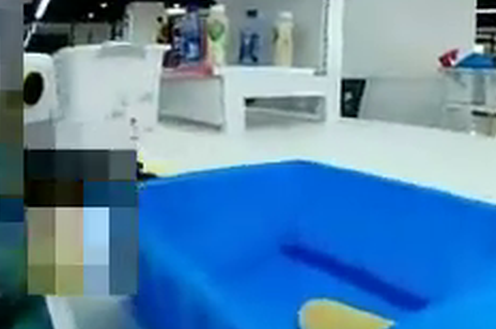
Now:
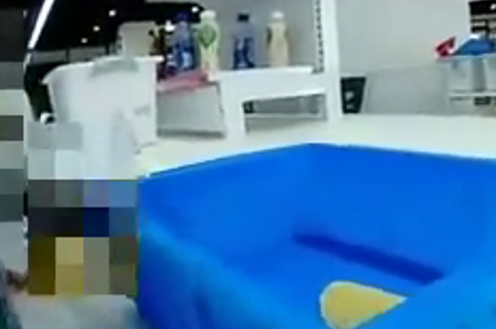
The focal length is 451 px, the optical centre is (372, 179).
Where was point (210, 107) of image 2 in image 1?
[212, 99]
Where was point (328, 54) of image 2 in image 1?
[331, 58]
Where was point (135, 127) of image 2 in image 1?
[137, 112]
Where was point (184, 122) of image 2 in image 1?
[185, 110]
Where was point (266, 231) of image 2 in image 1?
[260, 237]
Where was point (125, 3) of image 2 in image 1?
out of view
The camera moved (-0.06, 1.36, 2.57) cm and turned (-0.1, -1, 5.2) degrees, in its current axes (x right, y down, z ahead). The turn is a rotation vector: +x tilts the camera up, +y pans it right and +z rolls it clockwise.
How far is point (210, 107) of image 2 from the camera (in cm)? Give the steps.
Match in image 1: (212, 99)
Lens distortion: too large to triangulate
Estimated depth ~ 110.5 cm
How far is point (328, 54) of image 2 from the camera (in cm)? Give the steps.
Match in image 1: (331, 58)
Lens distortion: small
Without the rotation = (331, 58) rotated by (0.1, 1, -5.2) degrees = (328, 61)
Shift in y = 61 - 54 = 7 px, too small to triangulate
Estimated depth ~ 128.1 cm
